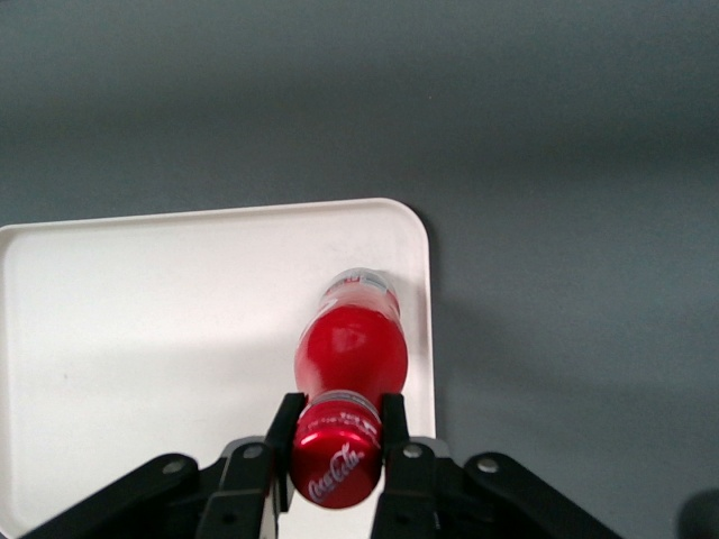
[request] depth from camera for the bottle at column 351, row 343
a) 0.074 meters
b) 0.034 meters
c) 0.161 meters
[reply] c
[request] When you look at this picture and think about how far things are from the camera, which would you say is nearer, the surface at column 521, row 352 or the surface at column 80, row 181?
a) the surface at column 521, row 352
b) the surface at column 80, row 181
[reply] a
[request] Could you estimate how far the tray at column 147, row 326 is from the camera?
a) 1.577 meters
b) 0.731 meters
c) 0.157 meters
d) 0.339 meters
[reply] d
